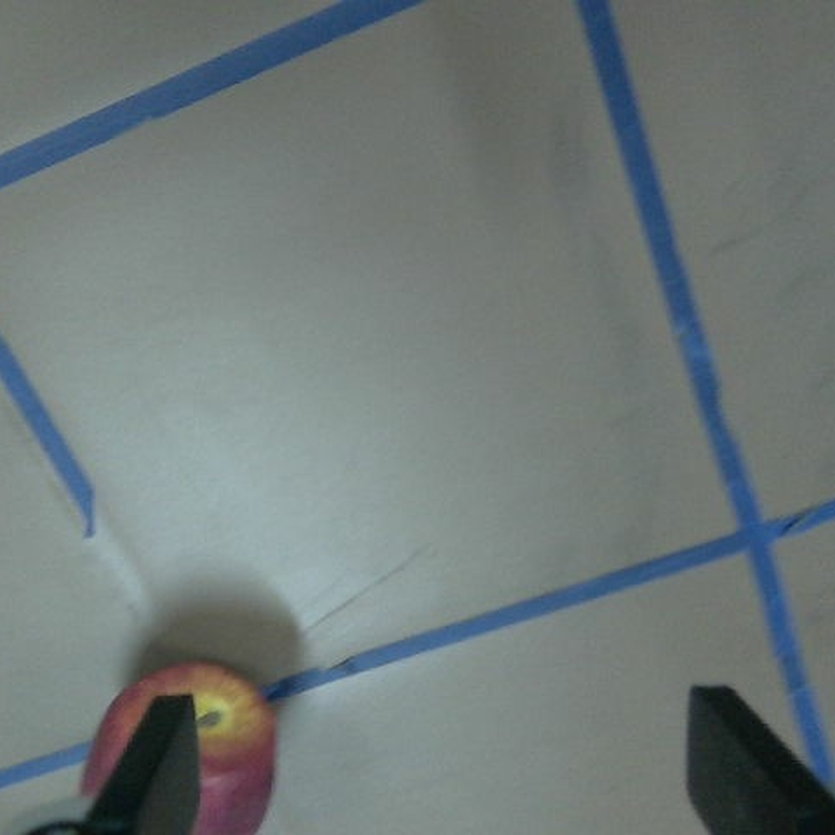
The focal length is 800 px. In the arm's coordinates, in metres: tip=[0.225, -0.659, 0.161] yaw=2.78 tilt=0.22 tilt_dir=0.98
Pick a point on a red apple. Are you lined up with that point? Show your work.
Red apple: pixel (237, 731)
Going straight down, the gripper lands at: (429, 445)
Gap right in the image ≈ -0.076 m
Gap up in the image ≈ -0.108 m
Image right, in the arm's axes = (cos(yaw), sin(yaw)) = (cos(2.78), sin(2.78)) = (-0.935, 0.354)
Image up, in the arm's axes = (-sin(yaw), cos(yaw)) = (-0.354, -0.935)
Move = gap right * image right + gap up * image up = -0.076 * (-0.935, 0.354) + (-0.108) * (-0.354, -0.935) = (0.109, 0.074) m
Goal = tip + move = (0.225, -0.659) + (0.109, 0.074) = (0.334, -0.585) m
Distance to move = sqrt(0.109^2 + 0.074^2) = 0.132 m
Lined up (within 0.02 m)? 0.132 >= 0.02, so no
